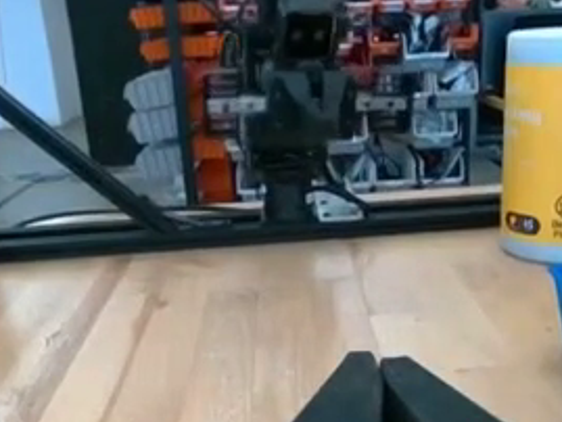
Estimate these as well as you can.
Estimate the camera's range to the spot at (481, 322).
=> 53.3cm
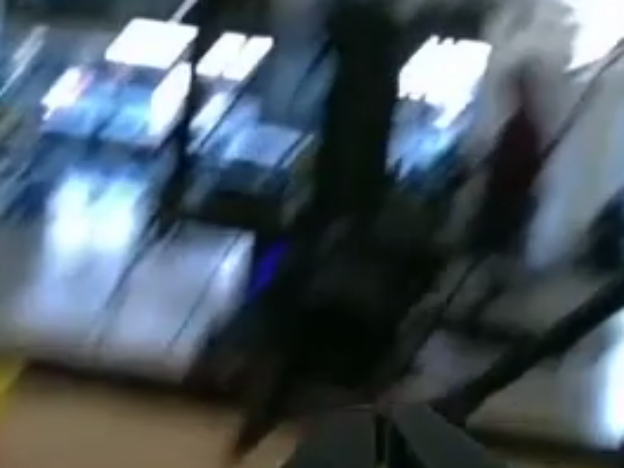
Estimate the camera's range to the spot at (247, 169).
=> 303.0cm
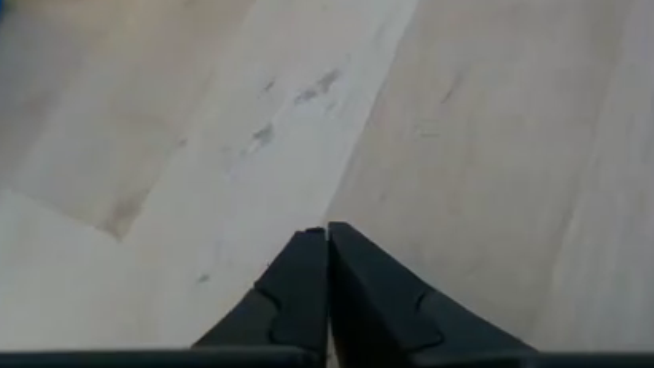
Estimate the camera's range to the spot at (414, 70).
=> 13.4cm
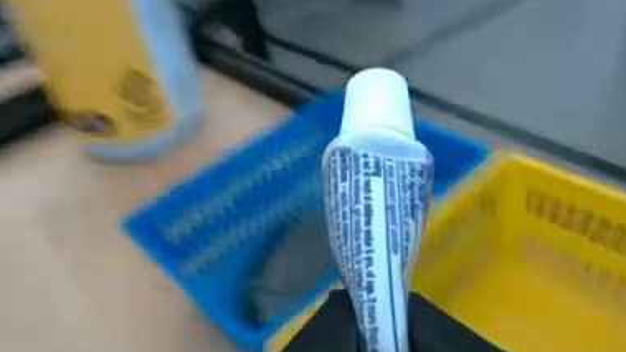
Estimate the camera's range to the spot at (405, 20).
=> 282.5cm
